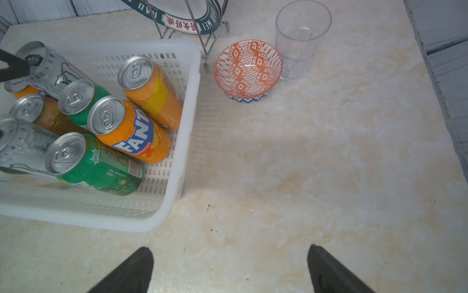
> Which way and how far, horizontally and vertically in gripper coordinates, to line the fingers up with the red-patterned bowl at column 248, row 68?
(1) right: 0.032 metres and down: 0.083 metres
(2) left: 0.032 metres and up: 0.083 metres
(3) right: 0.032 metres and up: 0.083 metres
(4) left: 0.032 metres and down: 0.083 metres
3
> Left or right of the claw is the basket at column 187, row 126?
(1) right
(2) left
2
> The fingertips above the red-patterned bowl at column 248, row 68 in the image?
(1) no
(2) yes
1
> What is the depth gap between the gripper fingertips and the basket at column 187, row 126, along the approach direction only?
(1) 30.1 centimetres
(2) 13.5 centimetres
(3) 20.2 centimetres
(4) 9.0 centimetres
2
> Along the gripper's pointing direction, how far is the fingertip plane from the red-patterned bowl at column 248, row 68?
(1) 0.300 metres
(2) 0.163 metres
1
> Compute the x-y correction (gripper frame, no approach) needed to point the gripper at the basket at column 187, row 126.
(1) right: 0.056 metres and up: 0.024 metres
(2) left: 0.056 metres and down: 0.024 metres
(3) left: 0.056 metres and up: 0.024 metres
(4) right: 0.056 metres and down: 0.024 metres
3
